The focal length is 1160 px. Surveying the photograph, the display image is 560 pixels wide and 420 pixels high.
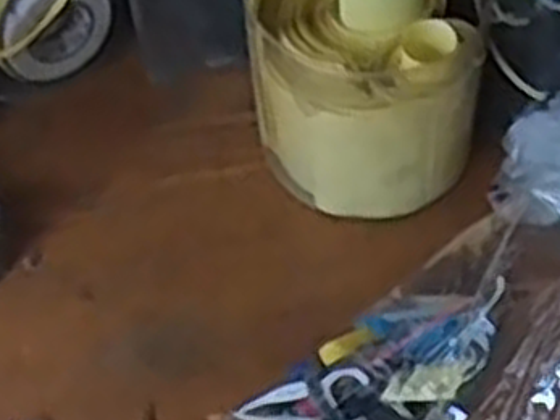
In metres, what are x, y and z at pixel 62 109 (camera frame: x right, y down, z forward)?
(-0.127, -0.059, 0.709)

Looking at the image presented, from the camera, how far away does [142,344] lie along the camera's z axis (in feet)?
1.986

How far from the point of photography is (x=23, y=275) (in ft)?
2.084

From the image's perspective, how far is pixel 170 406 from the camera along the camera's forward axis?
1.913ft

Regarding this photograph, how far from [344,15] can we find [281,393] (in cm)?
19.4

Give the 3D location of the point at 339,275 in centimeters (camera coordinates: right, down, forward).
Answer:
(3.3, 3.6, 63.1)

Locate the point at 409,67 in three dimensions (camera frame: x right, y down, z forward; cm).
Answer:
(6.5, -7.2, 58.5)

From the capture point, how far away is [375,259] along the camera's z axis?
25.09 inches

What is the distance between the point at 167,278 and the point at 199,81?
0.136 metres

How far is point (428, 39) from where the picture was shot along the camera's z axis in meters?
0.596

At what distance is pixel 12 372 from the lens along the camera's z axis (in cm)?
60.1

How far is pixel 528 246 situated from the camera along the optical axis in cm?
58.9

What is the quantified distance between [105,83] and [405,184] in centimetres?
20.2

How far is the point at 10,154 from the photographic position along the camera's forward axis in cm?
69.0

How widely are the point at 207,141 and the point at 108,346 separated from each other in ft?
0.466

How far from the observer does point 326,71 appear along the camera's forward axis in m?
0.578

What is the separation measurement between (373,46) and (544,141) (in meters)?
0.101
